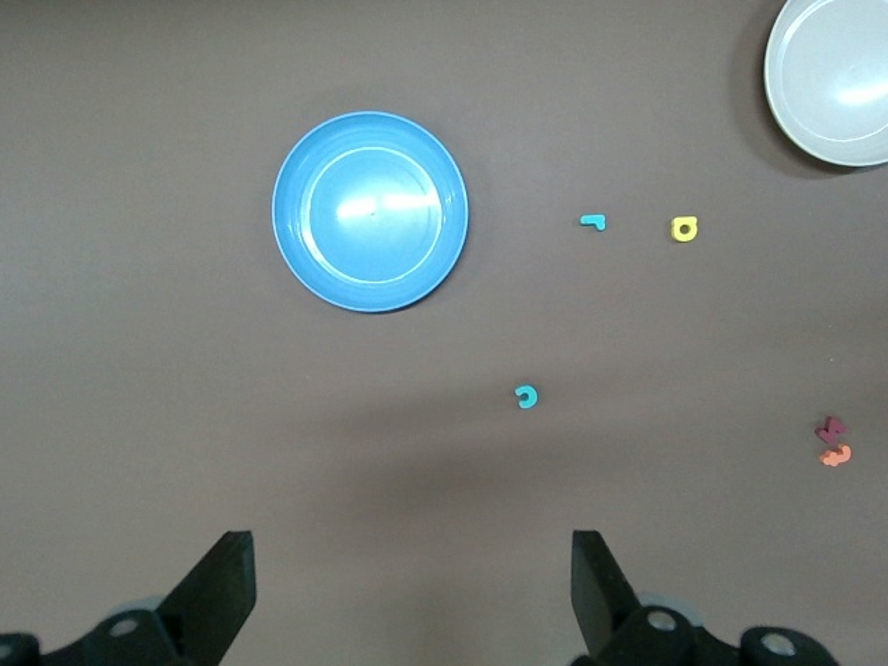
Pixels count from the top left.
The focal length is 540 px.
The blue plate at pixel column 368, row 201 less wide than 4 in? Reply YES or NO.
NO
